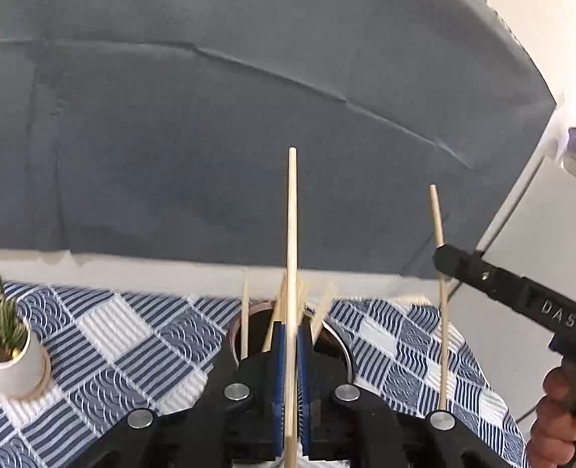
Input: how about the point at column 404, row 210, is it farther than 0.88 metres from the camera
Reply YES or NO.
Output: NO
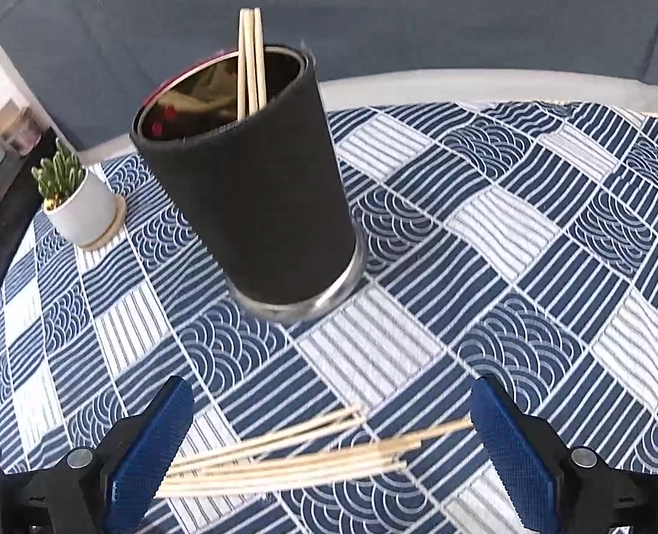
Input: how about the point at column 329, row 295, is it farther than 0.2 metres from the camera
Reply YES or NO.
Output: YES
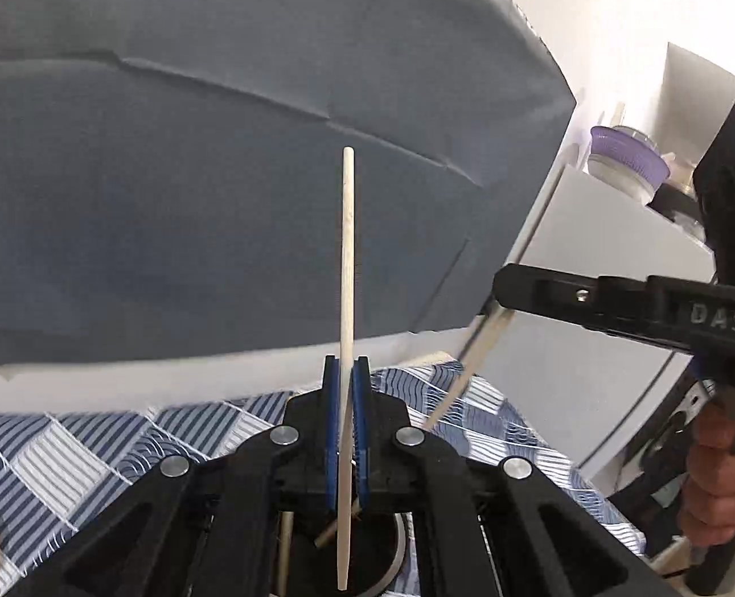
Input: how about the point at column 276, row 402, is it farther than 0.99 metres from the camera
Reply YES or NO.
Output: NO
